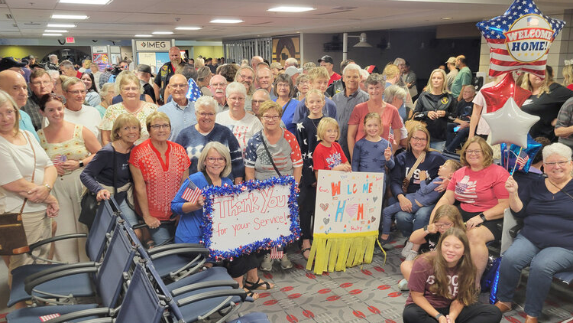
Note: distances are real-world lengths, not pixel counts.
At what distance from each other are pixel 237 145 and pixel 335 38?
13.4 m

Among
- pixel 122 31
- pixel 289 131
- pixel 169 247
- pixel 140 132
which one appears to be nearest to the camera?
pixel 169 247

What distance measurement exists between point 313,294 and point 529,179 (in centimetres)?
203

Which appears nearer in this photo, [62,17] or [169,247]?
[169,247]

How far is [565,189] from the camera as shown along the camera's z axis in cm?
334

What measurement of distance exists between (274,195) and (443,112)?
343 centimetres

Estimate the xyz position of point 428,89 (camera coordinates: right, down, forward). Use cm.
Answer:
(203, -102, 649)

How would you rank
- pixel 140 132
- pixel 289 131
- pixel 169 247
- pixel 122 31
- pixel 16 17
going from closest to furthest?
pixel 169 247 → pixel 140 132 → pixel 289 131 → pixel 16 17 → pixel 122 31

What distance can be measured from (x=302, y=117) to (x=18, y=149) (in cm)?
246

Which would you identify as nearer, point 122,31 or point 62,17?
point 62,17

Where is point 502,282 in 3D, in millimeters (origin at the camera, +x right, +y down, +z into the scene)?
(1659, 925, 3467)

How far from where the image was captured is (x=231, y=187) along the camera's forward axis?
11.3 ft

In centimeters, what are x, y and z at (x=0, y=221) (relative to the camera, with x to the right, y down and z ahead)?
(-194, 41, 313)

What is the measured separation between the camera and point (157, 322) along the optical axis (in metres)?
1.95

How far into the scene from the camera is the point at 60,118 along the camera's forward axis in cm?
371

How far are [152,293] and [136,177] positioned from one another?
1.66m

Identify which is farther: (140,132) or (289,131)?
(289,131)

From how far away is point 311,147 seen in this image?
438 centimetres

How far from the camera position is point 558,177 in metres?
3.33

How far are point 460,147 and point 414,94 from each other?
2869mm

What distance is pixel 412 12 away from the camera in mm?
8402

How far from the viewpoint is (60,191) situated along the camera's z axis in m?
3.70

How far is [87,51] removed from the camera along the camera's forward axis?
26.4 m
